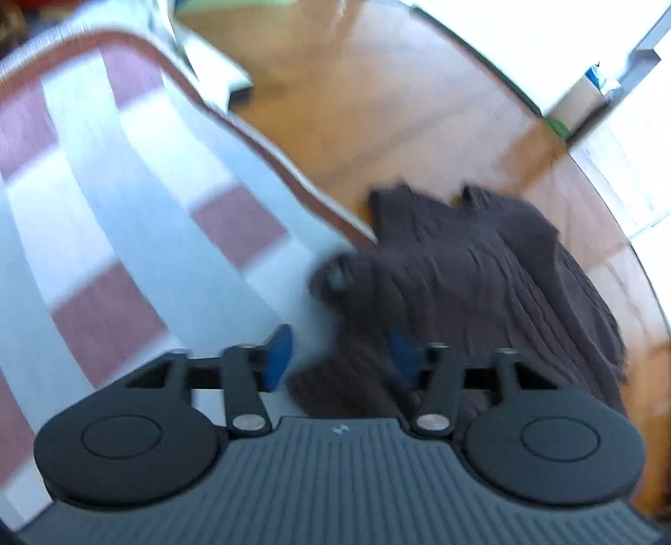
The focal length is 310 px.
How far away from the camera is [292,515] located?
0.127 ft

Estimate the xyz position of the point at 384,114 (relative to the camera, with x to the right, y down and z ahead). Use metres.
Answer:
(0.062, -0.229, 0.406)

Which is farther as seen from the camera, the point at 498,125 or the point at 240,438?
the point at 498,125

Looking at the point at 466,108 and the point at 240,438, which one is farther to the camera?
the point at 466,108

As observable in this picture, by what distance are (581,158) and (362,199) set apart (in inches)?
42.43

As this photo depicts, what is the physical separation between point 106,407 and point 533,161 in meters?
0.836

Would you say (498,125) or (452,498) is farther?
(498,125)

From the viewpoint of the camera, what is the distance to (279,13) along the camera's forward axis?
1.518ft

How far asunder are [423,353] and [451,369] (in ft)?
0.064

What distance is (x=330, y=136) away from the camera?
1.104ft

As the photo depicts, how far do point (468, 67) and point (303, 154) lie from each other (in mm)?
835

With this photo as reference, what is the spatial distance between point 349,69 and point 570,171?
2.674ft

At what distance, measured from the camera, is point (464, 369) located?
87 millimetres

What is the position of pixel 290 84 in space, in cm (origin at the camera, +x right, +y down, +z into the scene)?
(-6.6, -25.0, 35.5)

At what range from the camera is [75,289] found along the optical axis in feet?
0.520

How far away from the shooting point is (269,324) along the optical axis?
0.209 metres

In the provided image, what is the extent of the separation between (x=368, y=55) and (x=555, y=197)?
51.7cm

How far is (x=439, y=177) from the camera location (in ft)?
1.281

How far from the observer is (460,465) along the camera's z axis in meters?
0.048

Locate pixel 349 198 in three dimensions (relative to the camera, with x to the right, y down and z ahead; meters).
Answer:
(0.008, -0.074, 0.302)

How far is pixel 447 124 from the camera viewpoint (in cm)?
48.6

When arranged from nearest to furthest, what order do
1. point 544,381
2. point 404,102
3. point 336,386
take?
point 544,381 → point 336,386 → point 404,102

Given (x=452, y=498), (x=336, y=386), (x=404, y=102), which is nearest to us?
(x=452, y=498)
